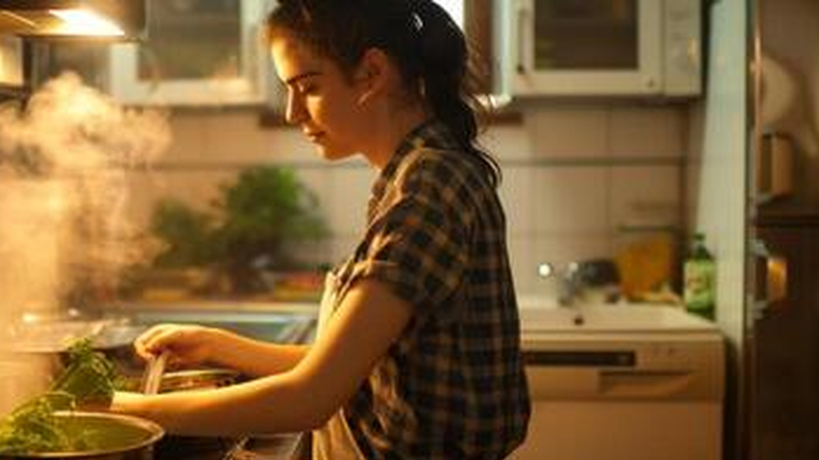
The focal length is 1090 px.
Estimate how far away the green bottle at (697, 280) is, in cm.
290.8
